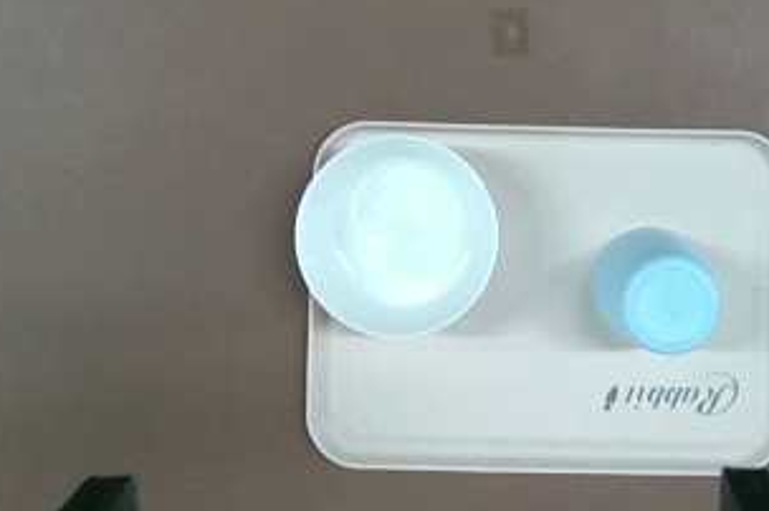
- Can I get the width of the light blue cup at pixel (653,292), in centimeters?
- 6.3 centimeters
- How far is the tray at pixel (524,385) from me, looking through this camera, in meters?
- 0.628 meters
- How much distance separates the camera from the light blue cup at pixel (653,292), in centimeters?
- 54.6 centimeters
